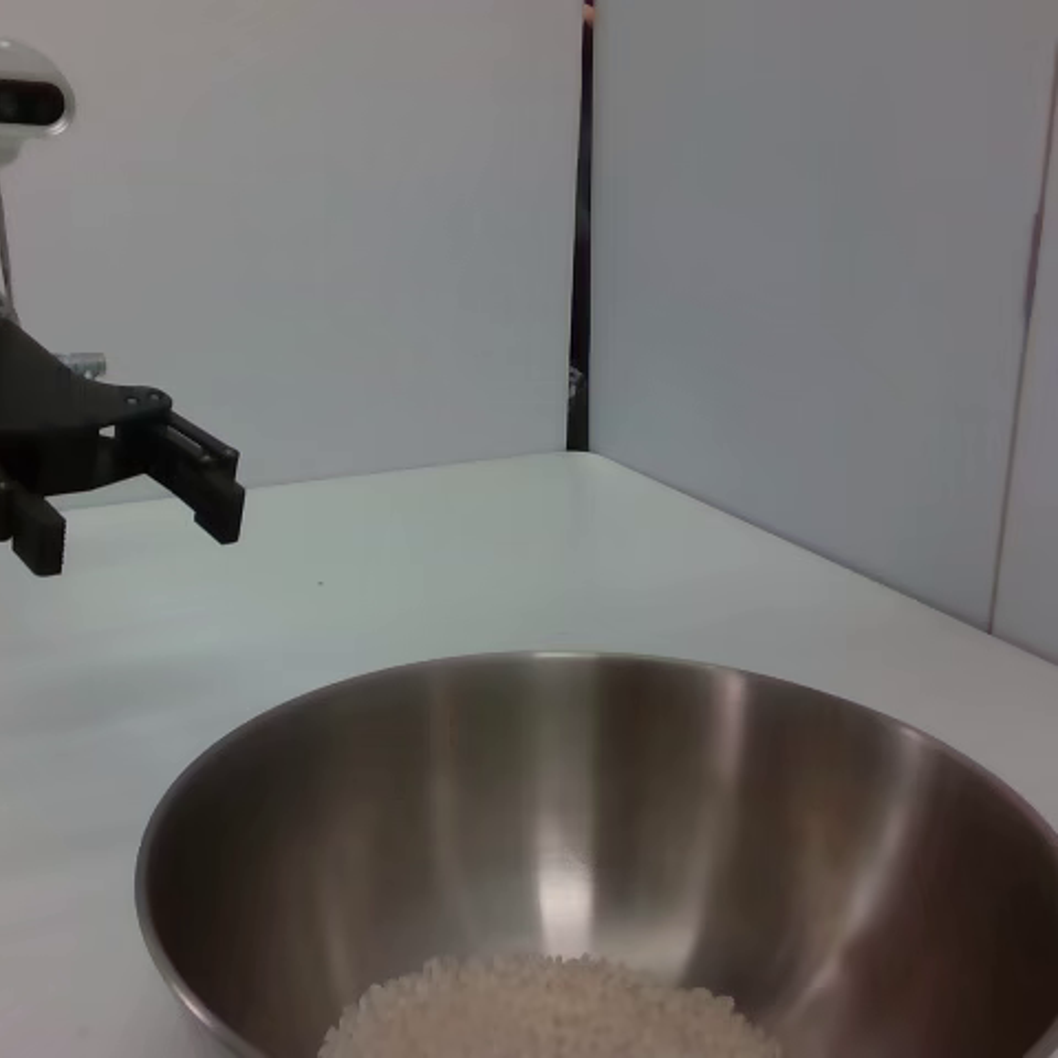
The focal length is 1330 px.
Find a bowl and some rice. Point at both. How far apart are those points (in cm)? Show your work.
Bowl: at (527, 772), depth ≈ 42.6 cm
Rice: at (549, 1010), depth ≈ 38.4 cm
Difference in the image plane ≈ 6.0 cm
Depth difference = 42.6 - 38.4 = 4.2 cm
Straight-line distance = √(difference in the image plane² + depth difference²) = √(6.0² + 4.2²) = 7.3 cm
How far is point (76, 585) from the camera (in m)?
0.768
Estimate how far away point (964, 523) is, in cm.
68.2
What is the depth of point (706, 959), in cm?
40.1
